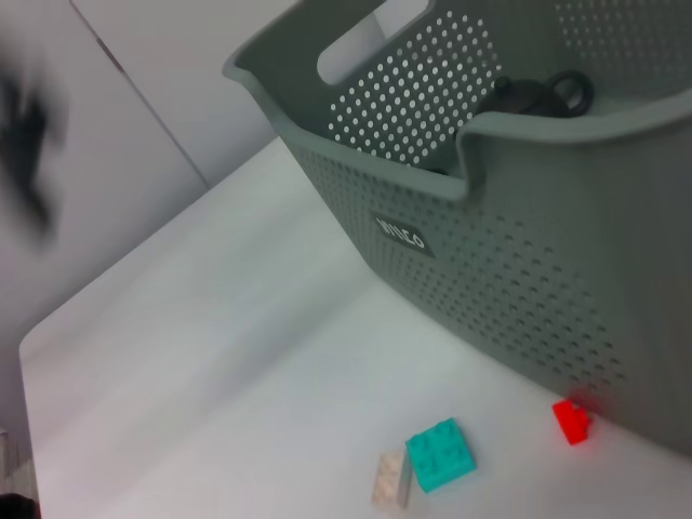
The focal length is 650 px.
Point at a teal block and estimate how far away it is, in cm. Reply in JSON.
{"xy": [440, 458], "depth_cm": 35.8}
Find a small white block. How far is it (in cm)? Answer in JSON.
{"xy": [393, 480], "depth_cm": 36.6}
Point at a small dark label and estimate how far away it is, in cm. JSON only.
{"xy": [397, 231], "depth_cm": 36.3}
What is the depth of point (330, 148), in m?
0.346
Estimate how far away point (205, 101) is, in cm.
84.7
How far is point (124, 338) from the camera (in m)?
0.657
